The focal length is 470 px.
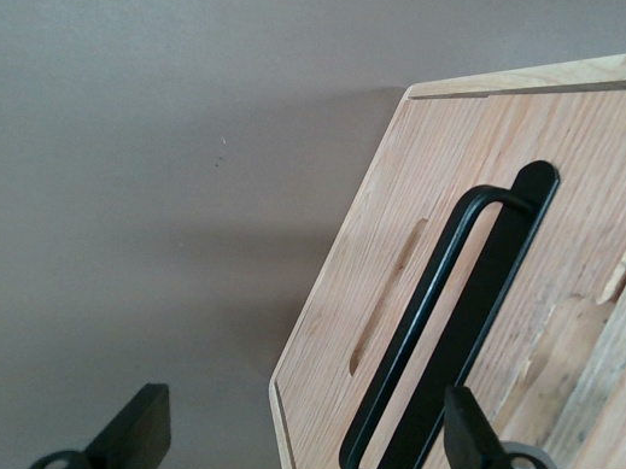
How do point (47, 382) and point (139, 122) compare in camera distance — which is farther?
point (47, 382)

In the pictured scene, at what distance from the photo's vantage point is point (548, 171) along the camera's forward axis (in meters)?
0.216

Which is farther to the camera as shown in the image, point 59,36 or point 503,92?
point 59,36

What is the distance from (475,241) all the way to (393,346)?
70mm

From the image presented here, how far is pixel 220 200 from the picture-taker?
1.434 ft

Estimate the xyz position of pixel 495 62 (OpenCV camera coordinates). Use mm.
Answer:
(187, -177, 464)

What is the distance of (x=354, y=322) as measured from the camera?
1.194ft

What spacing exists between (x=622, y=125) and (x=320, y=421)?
0.280 metres

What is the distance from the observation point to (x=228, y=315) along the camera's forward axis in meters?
0.468

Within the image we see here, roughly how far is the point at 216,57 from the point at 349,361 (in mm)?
277

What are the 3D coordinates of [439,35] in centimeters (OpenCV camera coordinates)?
(12.4, -19.5, 44.5)

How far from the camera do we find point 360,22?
42.5 centimetres

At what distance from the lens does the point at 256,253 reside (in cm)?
45.8

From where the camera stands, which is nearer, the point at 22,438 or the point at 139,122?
the point at 139,122

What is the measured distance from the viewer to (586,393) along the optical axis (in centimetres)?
16.7

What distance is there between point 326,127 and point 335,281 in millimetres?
146

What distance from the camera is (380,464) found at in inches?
9.43

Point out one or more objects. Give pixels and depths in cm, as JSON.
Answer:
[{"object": "top drawer", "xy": [577, 154], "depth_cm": 20.6}]
